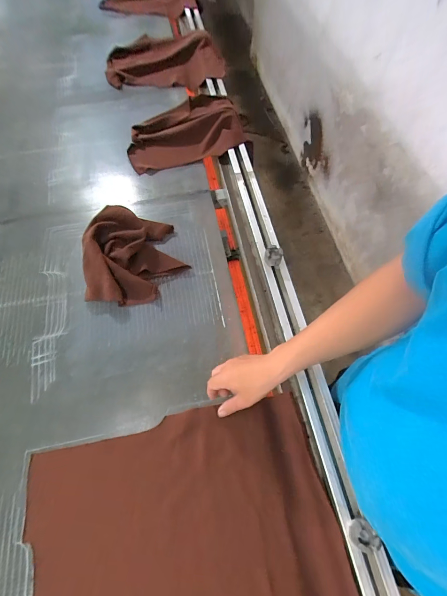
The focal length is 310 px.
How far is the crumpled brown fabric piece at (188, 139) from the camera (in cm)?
88.0
